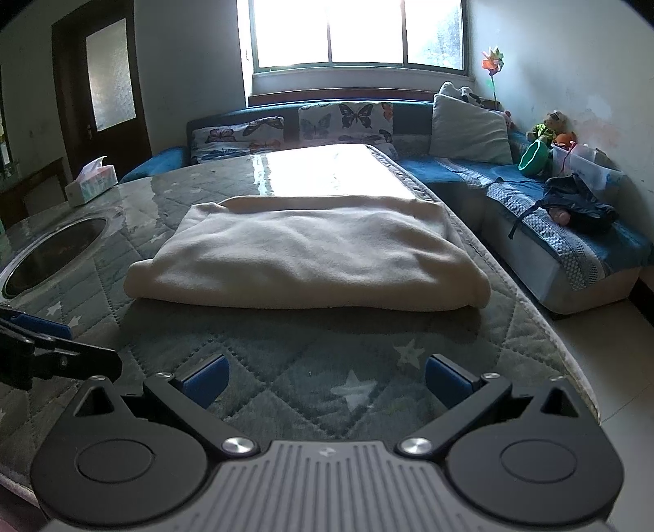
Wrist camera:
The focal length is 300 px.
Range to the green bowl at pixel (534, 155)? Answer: 135 cm
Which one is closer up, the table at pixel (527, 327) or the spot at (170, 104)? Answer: the table at pixel (527, 327)
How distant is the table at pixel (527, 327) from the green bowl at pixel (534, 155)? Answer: 176 cm
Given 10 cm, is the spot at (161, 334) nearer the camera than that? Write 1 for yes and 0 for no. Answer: 0
